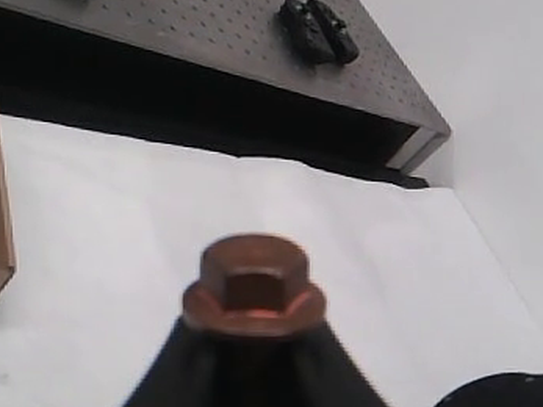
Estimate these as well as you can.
From where this photo was taken, how far away is the surface at (421, 52)? Answer: 1.072 m.
Does the camera see the surface at (179, 25) from a shorter distance than the copper bolt at (252, 285)? (Y/N) Answer: N.
In this image, is the surface at (127, 302) over 0.4 m away from the camera? (Y/N) Answer: Y.
Give me the range from the camera to the surface at (257, 80). Answer: 0.768 m.
Distance from camera: which is greater, the surface at (257, 265) or the surface at (402, 41)? Answer: The surface at (402, 41).
Does the surface at (421, 132) lie beyond 0.4 m of the camera? (Y/N) Answer: Y.
